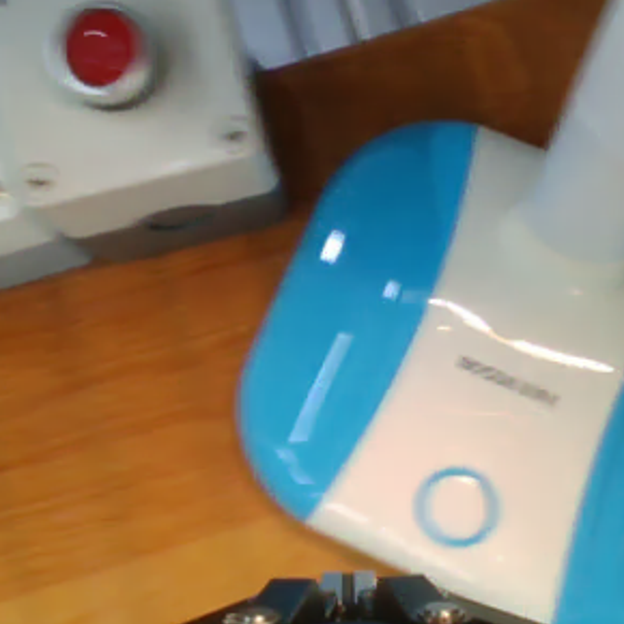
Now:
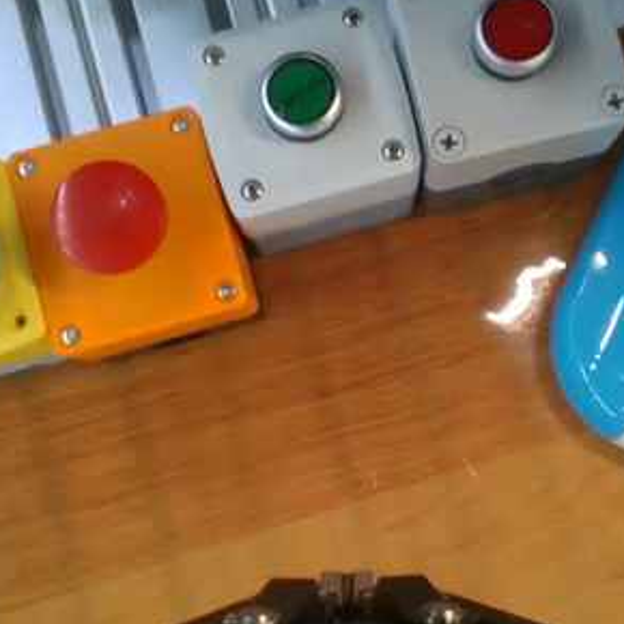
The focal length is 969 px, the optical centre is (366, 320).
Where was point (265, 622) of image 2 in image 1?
on the gripper
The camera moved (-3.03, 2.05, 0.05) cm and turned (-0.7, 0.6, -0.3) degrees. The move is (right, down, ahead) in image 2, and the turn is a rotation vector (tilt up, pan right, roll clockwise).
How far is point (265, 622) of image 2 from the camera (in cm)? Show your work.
Match in image 1: it moves with the camera, so can't triangulate
Estimated depth: about 13.1 cm
